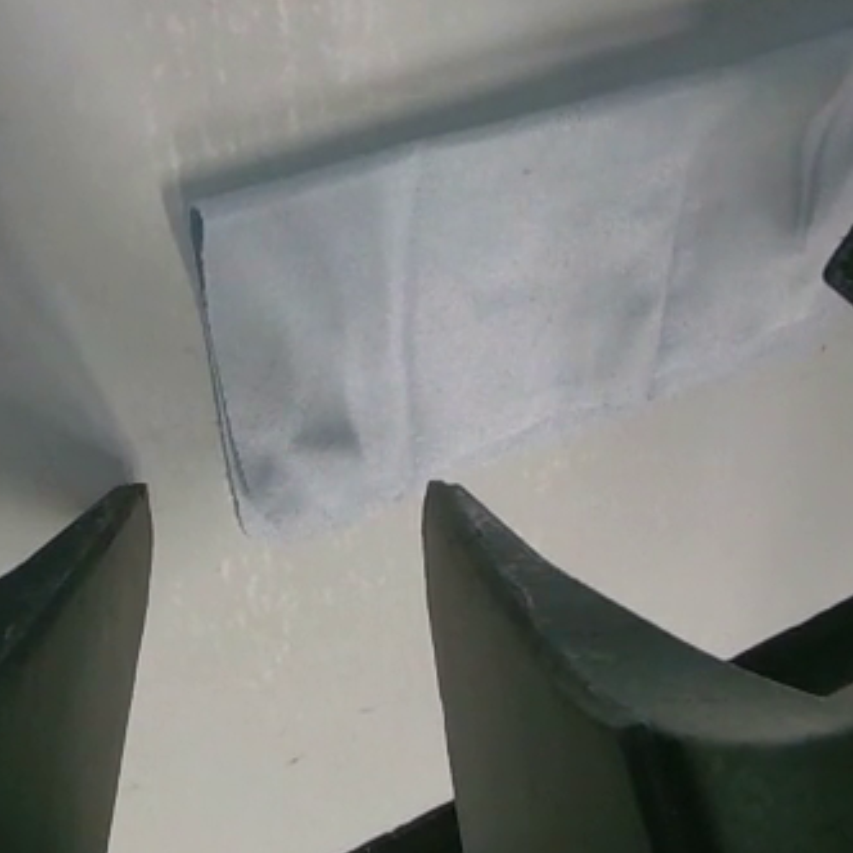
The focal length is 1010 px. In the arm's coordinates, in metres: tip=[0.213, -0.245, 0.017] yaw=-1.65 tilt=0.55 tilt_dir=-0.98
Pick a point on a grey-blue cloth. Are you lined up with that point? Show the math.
Grey-blue cloth: at (427, 304)
Where the gripper would land: (252, 454)
Gap right in the image ≈ 0.031 m
Gap up in the image ≈ 0.019 m
Image right, in the arm's axes = (cos(yaw), sin(yaw)) = (cos(-1.65), sin(-1.65)) = (-0.079, -0.997)
Image up, in the arm's axes = (-sin(yaw), cos(yaw)) = (0.997, -0.079)
Move = gap right * image right + gap up * image up = 0.031 * (-0.079, -0.997) + 0.019 * (0.997, -0.079) = (0.016, -0.032) m
Target = tip + move = (0.213, -0.245) + (0.016, -0.032) = (0.229, -0.277) m
Length of the move = sqrt(0.016^2 + (-0.032)^2) = 0.036 m
Lined up (within 0.02 m)? 0.036 >= 0.02, so no
